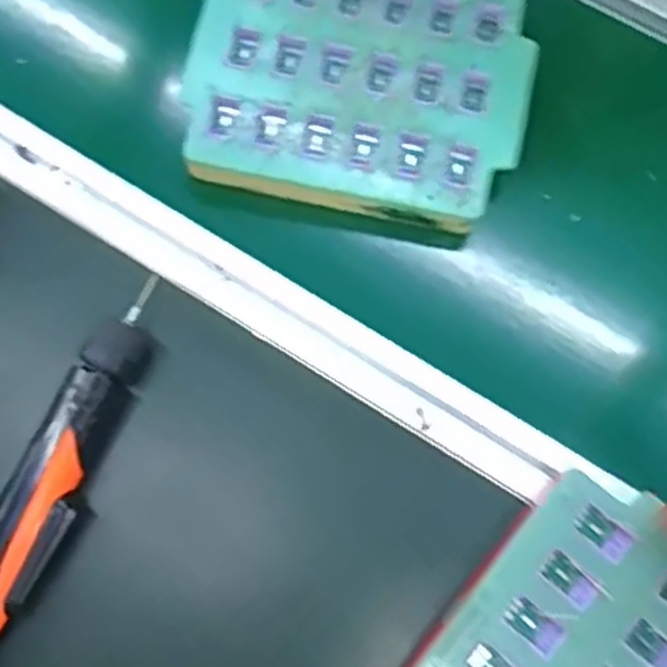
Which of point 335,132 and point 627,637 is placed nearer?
point 627,637

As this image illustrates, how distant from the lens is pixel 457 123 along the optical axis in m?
0.545

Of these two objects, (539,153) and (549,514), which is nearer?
(549,514)

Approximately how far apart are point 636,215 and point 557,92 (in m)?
0.257

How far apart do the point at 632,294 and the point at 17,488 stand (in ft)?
4.183

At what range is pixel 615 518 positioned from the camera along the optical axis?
1.535 feet

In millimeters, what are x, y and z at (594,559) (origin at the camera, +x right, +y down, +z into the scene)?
(143, 124, 458)

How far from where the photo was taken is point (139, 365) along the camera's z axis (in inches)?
20.12

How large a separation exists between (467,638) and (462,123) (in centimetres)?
31.9

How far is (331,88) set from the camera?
551 millimetres

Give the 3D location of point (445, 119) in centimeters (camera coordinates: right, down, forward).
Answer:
(7.4, -14.3, 54.8)

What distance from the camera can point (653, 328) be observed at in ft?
4.946

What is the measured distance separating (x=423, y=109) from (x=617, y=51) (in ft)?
3.021

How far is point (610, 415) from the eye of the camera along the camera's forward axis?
5.243 ft

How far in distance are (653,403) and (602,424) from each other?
0.109 meters

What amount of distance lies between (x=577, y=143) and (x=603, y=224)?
0.511ft

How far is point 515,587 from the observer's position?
45.7 cm

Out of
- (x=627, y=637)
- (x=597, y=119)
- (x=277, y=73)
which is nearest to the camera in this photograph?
(x=627, y=637)

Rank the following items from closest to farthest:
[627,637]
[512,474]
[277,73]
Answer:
[627,637], [512,474], [277,73]

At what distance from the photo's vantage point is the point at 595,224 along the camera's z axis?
4.894ft

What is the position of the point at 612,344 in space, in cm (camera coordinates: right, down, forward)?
(52.9, 2.1, 156.8)

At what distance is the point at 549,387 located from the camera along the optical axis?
5.460 feet

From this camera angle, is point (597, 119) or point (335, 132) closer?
point (335, 132)
